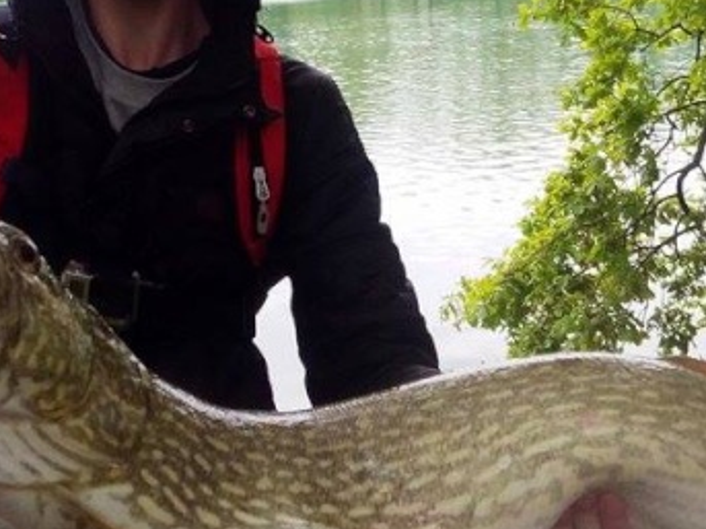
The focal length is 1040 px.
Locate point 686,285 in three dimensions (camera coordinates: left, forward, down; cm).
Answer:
(-179, 599, 9)

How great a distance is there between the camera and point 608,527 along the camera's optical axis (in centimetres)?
185

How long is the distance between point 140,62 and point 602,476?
3.44 ft

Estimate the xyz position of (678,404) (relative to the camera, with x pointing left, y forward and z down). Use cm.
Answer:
(-54, 188, 23)

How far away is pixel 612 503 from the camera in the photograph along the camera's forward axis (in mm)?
1855

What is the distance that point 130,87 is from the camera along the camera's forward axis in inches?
69.4

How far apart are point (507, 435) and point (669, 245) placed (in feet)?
14.5

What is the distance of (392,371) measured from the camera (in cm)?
188

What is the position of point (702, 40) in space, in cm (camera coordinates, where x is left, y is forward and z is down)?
(-179, 558, -117)

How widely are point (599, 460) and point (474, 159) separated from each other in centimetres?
1025

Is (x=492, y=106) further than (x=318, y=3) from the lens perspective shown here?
No

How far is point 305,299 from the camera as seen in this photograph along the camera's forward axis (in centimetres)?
187

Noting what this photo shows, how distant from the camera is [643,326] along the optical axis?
5961 mm

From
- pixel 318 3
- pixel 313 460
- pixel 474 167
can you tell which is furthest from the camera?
pixel 318 3

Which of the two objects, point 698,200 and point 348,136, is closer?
point 348,136

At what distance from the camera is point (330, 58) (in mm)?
19506

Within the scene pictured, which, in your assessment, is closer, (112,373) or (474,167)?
(112,373)

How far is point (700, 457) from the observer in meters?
1.88

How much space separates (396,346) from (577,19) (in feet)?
12.8

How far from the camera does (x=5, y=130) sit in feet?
5.28

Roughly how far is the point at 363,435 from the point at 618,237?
4280mm

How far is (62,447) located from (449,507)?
25.4 inches

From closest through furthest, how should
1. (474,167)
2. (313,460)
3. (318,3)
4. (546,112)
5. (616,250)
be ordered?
(313,460) → (616,250) → (474,167) → (546,112) → (318,3)
